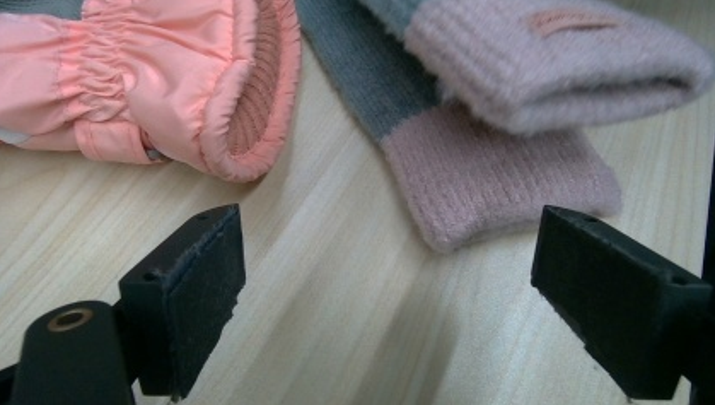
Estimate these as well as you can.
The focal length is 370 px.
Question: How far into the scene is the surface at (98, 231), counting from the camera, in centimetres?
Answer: 13.3 centimetres.

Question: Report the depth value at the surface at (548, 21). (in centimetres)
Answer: 10.6 centimetres.

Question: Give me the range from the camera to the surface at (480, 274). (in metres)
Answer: 0.136 metres.

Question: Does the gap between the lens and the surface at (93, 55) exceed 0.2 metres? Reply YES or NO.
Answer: NO.

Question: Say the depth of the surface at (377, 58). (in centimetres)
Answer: 16.4 centimetres.

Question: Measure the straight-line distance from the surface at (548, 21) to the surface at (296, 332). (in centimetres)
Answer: 12.3 centimetres.

